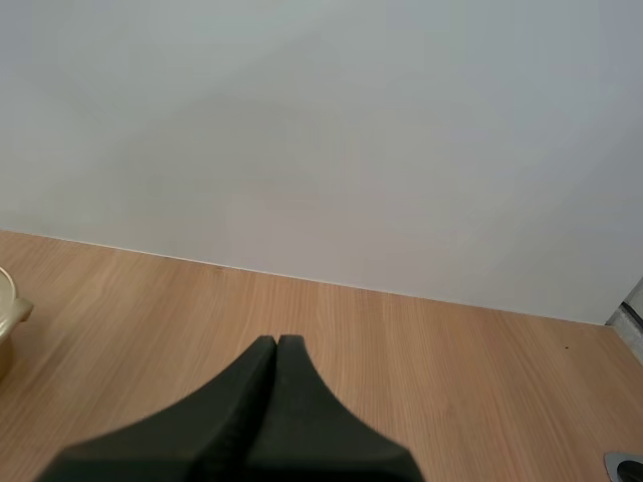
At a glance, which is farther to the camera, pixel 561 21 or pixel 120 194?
pixel 120 194

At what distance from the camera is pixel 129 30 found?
1.168 ft

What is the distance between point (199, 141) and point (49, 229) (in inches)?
9.71

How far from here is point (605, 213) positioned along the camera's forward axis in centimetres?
44.6

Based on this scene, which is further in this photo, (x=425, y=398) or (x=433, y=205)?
(x=433, y=205)

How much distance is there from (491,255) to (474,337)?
0.10 metres

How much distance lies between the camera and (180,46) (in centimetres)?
36.2

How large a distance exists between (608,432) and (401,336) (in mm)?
228

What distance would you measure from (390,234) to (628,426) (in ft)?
1.06

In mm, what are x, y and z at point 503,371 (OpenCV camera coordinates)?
(207, 145, 444)

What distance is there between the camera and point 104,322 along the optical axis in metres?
0.40

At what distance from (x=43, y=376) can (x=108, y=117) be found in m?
0.26

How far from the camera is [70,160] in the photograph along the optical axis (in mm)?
433

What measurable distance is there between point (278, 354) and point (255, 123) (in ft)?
1.12

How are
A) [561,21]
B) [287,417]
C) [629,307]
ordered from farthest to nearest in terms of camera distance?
[629,307]
[561,21]
[287,417]

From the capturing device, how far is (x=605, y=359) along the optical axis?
0.49m

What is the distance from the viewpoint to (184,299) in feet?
1.48

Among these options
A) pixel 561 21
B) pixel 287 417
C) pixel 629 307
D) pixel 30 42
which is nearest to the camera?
pixel 287 417

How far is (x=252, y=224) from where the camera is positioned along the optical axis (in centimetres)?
47.2

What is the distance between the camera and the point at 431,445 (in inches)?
13.95

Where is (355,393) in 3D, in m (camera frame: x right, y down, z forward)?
(0.031, 0.148, 0.387)

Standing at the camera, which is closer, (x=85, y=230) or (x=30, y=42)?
(x=30, y=42)

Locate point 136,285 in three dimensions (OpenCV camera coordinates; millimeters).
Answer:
(-221, 48, 455)
